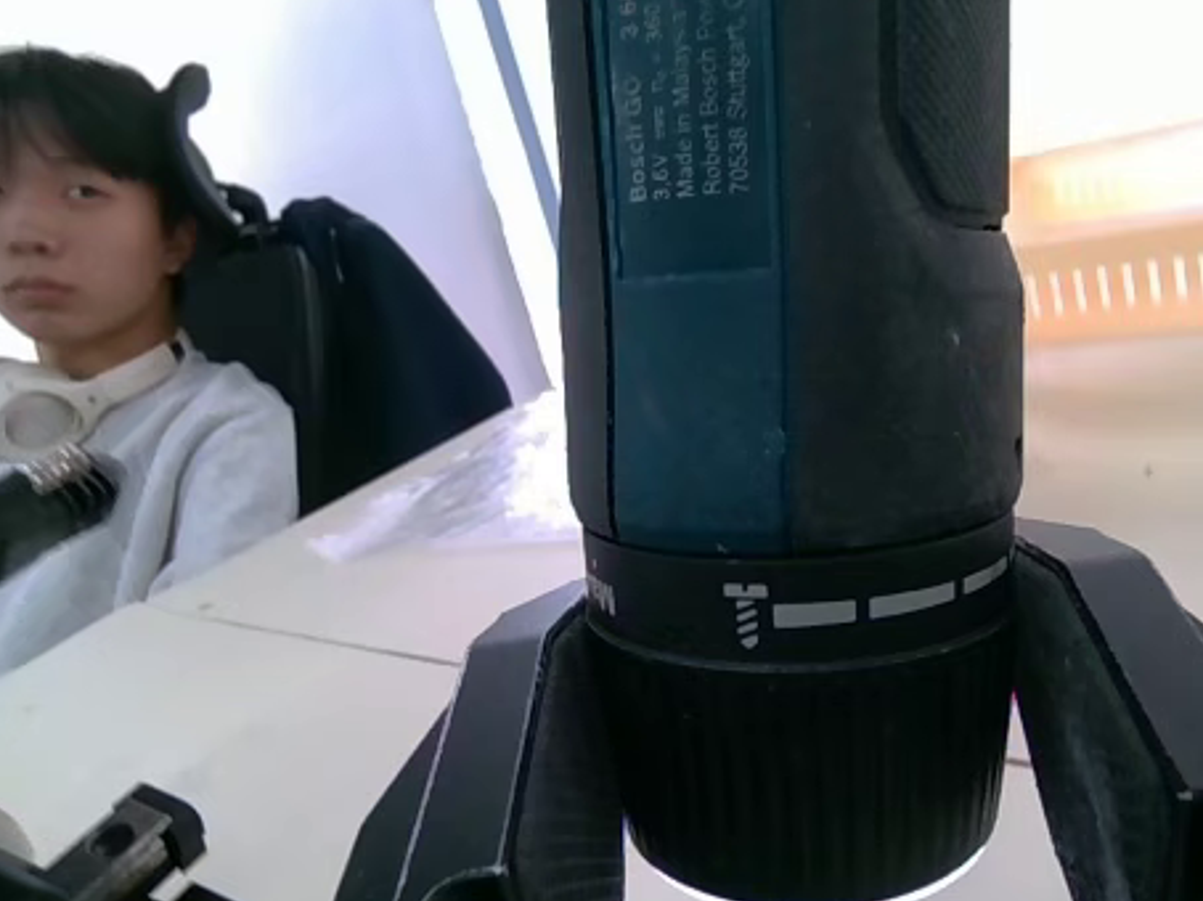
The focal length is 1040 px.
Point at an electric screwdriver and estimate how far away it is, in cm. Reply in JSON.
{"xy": [785, 72], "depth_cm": 6.7}
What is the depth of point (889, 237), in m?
0.07
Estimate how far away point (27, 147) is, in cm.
83.9
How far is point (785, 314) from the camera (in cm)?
7.0
